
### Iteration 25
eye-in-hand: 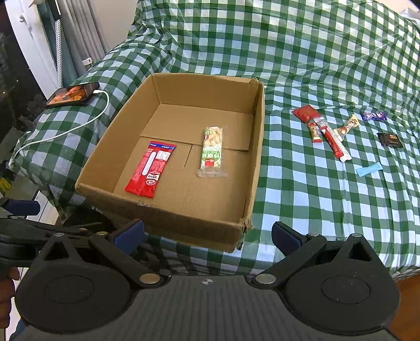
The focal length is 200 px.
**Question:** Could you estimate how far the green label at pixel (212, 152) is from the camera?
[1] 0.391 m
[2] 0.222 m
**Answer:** 1


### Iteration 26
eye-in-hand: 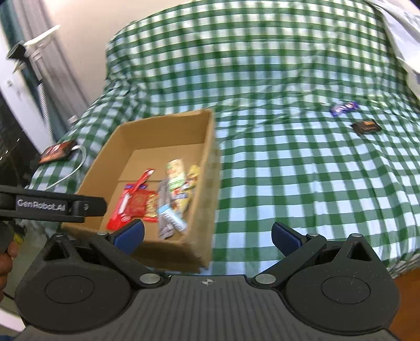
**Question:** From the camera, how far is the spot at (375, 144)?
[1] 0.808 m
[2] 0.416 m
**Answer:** 2

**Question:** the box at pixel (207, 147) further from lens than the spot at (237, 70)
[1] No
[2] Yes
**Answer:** 1

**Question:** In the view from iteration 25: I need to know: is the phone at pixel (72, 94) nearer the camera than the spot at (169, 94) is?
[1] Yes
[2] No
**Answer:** 1

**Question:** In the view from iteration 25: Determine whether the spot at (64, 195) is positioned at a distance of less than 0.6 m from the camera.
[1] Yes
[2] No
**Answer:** 1

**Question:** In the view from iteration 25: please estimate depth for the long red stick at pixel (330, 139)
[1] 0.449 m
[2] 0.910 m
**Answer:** 1

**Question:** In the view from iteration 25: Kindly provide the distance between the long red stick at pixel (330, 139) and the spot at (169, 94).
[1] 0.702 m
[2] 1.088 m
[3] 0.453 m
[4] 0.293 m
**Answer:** 3

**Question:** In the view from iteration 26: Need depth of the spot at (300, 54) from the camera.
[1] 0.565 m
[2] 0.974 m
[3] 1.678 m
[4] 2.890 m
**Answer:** 1

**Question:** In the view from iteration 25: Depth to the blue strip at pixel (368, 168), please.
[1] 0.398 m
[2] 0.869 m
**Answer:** 1

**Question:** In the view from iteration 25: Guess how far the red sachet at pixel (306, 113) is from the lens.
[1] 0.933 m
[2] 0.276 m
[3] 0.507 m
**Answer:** 3

